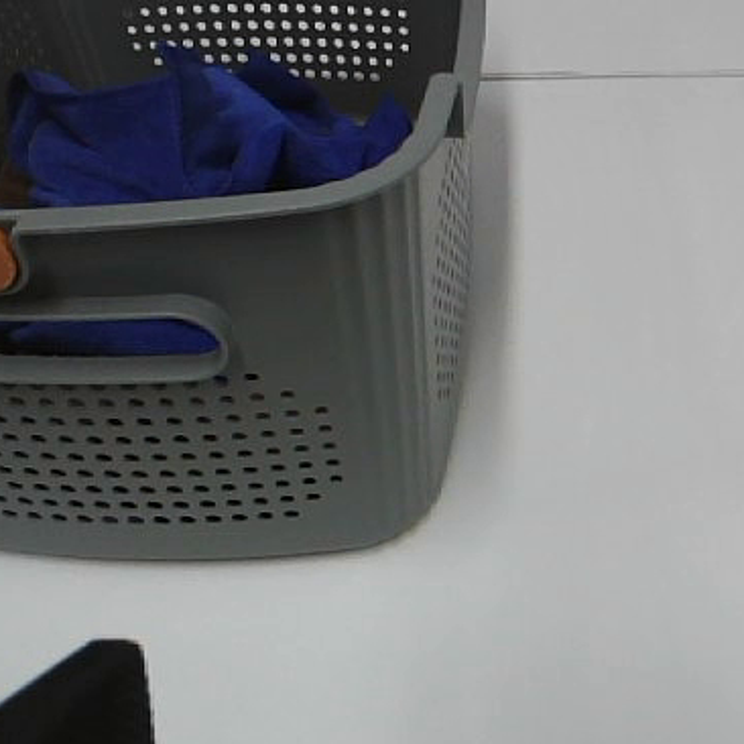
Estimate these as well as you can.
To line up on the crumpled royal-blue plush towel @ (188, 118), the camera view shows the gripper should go up.
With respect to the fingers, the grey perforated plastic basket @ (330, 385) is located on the left.
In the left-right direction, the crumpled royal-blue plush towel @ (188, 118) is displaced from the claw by 13 centimetres left.
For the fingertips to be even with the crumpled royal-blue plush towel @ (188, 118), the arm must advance 36 centimetres.
